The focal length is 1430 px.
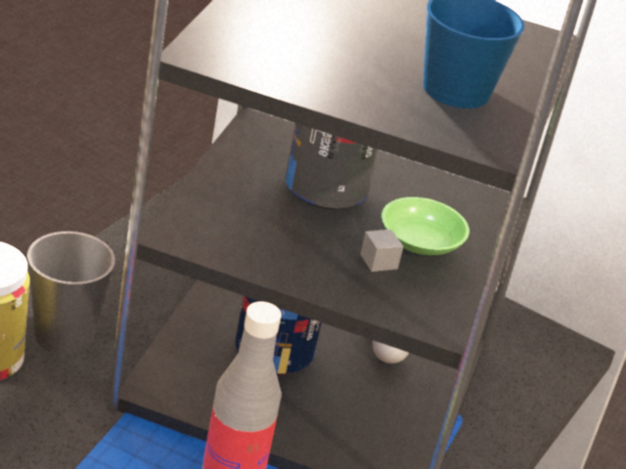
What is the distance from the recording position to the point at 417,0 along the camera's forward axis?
1421 millimetres

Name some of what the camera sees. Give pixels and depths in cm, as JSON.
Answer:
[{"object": "cup", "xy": [67, 302], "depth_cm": 147.1}, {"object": "bowl", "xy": [425, 225], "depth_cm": 144.6}]

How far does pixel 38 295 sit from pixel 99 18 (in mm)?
2202

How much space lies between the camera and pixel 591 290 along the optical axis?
1.676 m

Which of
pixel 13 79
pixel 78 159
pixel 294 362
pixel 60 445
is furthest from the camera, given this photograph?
pixel 13 79

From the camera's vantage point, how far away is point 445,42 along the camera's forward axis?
1.219 meters

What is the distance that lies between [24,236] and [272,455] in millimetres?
1484

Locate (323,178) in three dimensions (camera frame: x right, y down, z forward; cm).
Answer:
(1.0, -5.6, 142.1)

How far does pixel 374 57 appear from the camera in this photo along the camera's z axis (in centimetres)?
130.8

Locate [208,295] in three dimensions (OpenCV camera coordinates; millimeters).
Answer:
(-118, 69, 1620)

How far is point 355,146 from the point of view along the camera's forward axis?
1.401m

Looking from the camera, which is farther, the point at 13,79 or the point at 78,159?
the point at 13,79

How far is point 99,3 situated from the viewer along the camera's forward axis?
3645mm

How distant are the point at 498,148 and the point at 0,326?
540 mm

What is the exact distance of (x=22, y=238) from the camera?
279.8 centimetres

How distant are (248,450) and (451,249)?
0.277 meters

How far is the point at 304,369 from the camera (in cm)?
154.4
